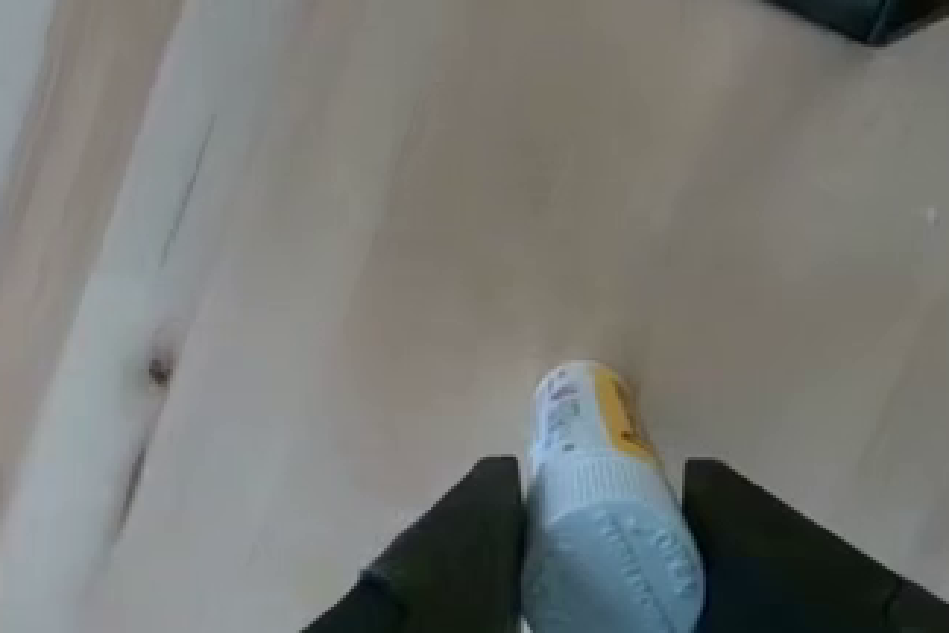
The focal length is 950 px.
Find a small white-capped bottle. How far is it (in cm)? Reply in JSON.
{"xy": [604, 546], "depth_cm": 8.8}
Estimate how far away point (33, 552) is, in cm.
17.4
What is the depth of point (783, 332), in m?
0.156
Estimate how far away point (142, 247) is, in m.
0.163
